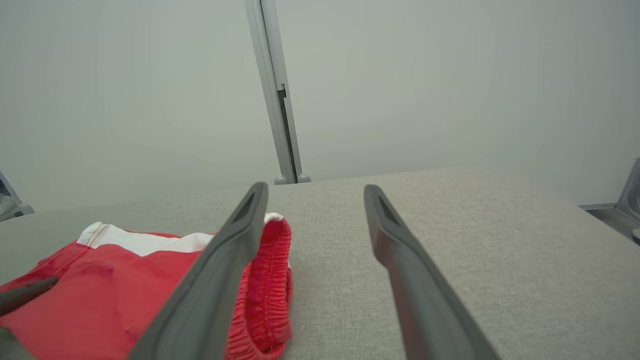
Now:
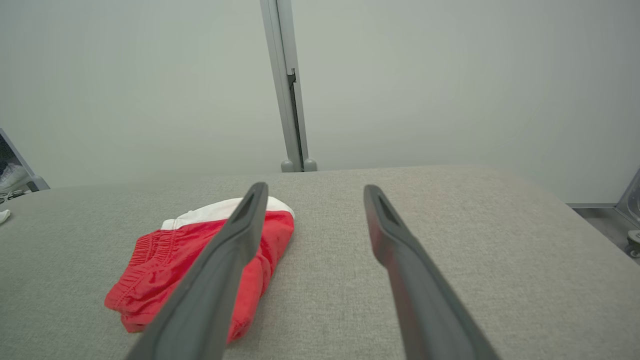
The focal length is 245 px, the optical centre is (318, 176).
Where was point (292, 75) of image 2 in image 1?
[282, 90]
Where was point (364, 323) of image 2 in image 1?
[364, 331]
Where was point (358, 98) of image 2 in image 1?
[348, 110]
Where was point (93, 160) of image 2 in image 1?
[82, 184]
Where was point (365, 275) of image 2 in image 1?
[363, 279]
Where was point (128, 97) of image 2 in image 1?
[118, 119]
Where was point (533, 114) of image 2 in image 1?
[522, 118]
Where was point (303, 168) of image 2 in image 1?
[296, 182]
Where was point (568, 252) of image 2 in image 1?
[577, 243]
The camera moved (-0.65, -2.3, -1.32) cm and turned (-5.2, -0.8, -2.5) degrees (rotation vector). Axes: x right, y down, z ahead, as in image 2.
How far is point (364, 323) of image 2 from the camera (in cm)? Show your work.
Match in image 1: (364, 331)
Lens distortion: small
Corrected for the turn = (364, 331) rotated by (5.2, 0.8, 2.5) degrees = (359, 304)
Shift in y = 304 − 323 = -19 px
Pixels from centre = 304 − 176 = 128 px
Depth = (focal length × move down − pixels from centre × move ahead) ÷ shift = (245 × (-2.3) − 128 × (-1.32)) ÷ (-19) = (-563.5 − (-168.96)) ÷ (-19) = -394.54 ÷ (-19) = 20.8 cm
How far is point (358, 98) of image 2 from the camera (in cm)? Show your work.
Match in image 1: (348, 110)
Lens distortion: small
Corrected for the turn = (348, 110) rotated by (5.2, 0.8, 2.5) degrees = (356, 87)
Shift in y = 87 − 98 = -11 px
Pixels from centre = 87 − 176 = -89 px
Depth = (focal length × move down − pixels from centre × move ahead) ÷ shift = (245 × (-2.3) − (-89) × (-1.32)) ÷ (-11) = (-563.5 − 117.48) ÷ (-11) = -680.98 ÷ (-11) = 61.9 cm
